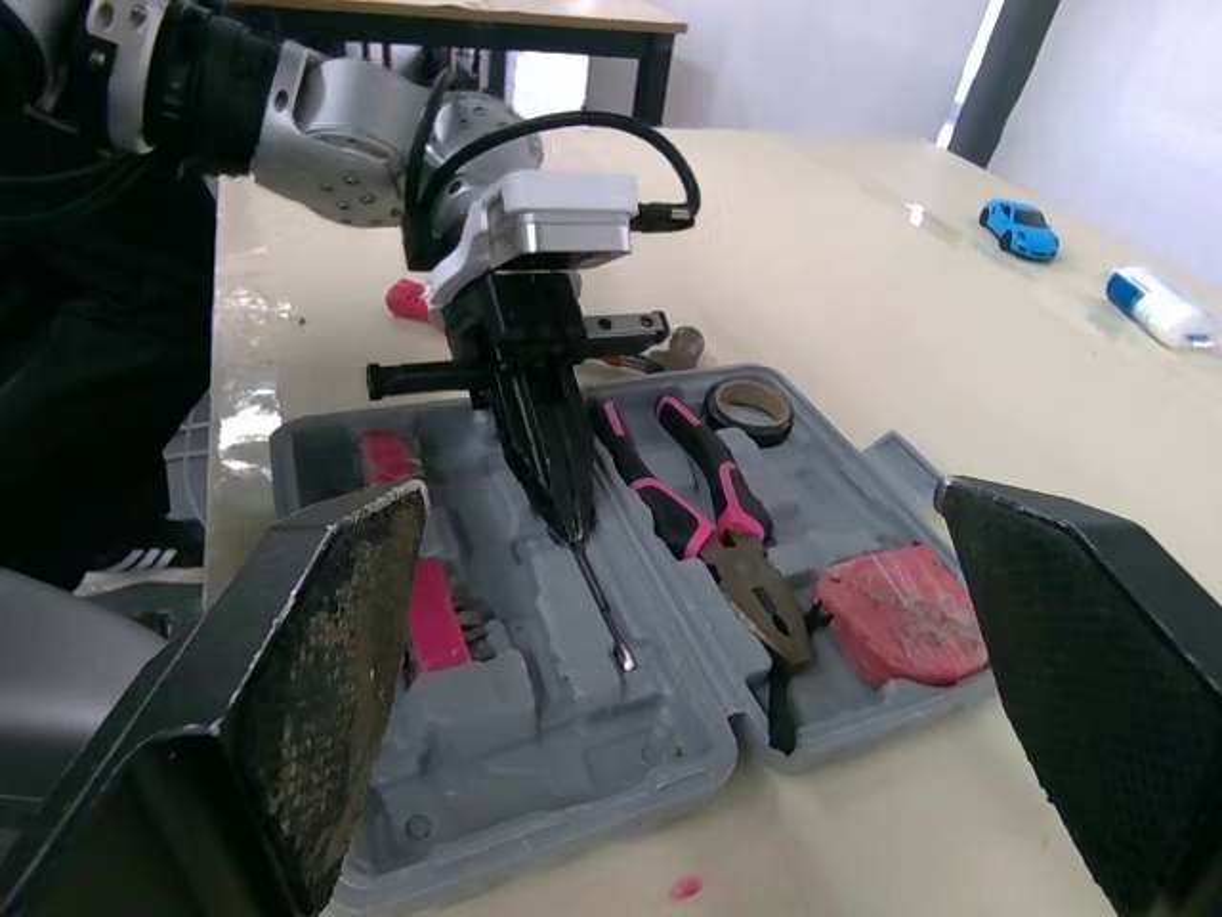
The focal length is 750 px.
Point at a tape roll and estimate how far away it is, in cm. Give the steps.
Pixel: (743, 407)
Edges: (710, 392), (791, 424)
Apparent size = √((791 − 710)² + (424 − 392)²) = 87 px
Real size ≈ 4.1 cm
Distance = focal length × real size / apparent size = 750 × 4.1 / 87 = 35.3 cm
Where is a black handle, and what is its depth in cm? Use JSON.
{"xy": [411, 373], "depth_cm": 28.9}
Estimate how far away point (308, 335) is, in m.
0.396
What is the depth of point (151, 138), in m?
0.290
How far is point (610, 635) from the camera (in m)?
0.249
